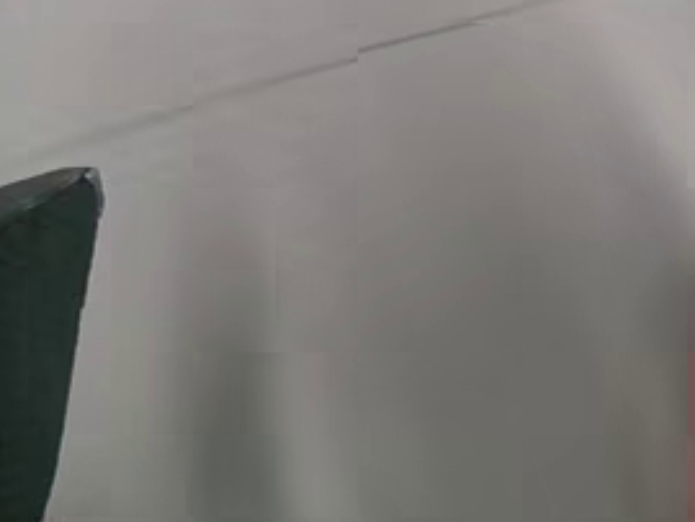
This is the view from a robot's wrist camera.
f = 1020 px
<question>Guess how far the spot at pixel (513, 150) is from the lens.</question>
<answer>approximately 7.5 inches</answer>
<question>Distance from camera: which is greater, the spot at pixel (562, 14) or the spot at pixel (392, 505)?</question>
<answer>the spot at pixel (562, 14)</answer>
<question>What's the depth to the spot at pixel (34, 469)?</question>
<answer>approximately 3.3 inches</answer>
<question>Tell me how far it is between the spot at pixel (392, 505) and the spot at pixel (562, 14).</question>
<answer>approximately 4.2 inches</answer>
